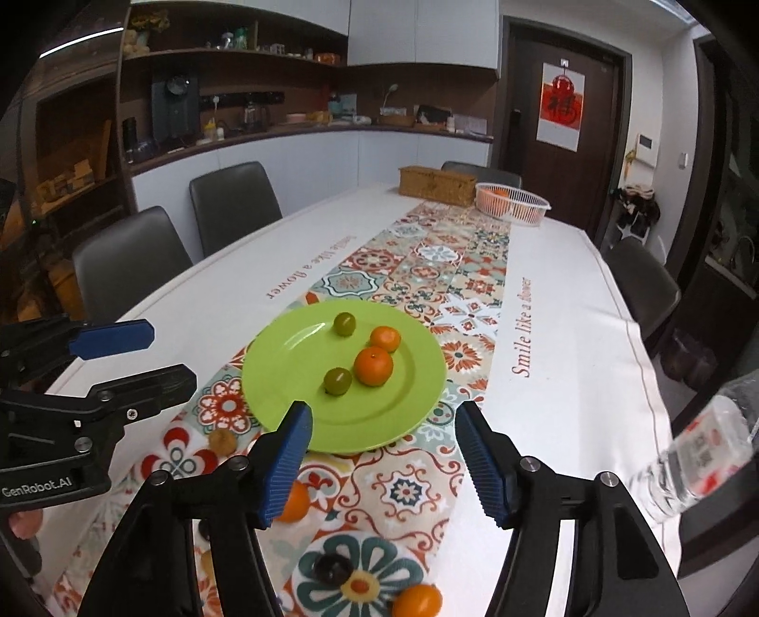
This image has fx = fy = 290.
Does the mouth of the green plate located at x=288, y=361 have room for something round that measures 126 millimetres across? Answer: yes
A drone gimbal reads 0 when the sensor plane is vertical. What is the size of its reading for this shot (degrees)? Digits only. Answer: 36
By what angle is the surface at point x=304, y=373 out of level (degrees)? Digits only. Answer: 2
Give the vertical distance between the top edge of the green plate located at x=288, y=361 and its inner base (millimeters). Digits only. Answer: 16
